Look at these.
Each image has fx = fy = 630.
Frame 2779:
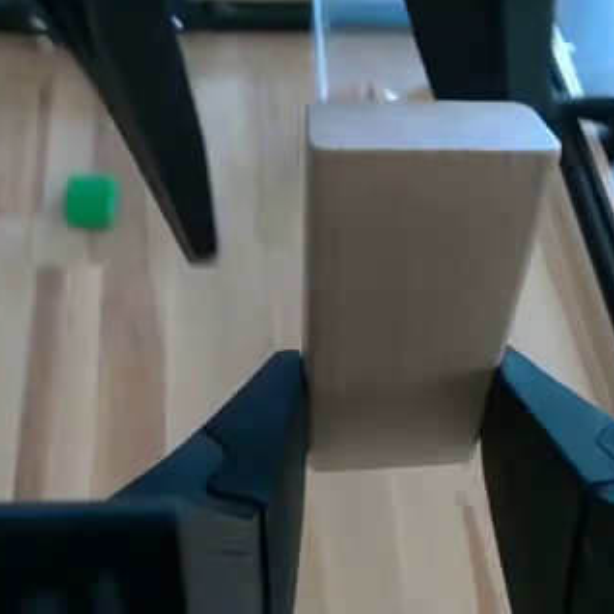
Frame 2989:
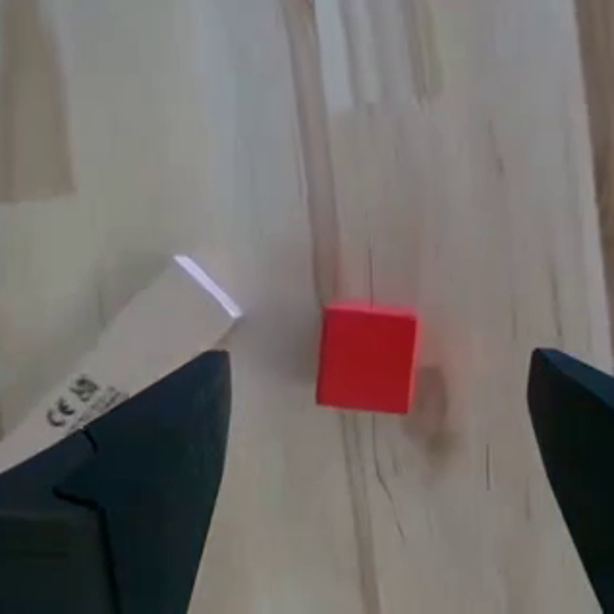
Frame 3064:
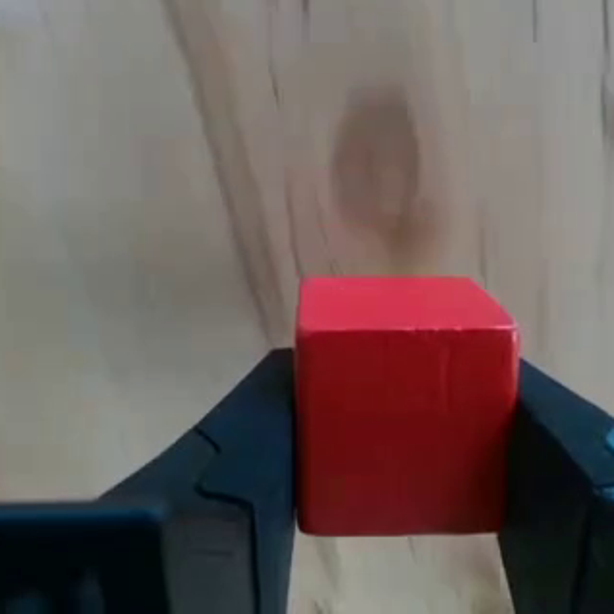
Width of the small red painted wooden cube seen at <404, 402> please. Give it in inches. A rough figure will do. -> ~1 inch
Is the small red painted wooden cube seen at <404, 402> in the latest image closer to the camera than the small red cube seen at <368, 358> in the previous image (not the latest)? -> Yes
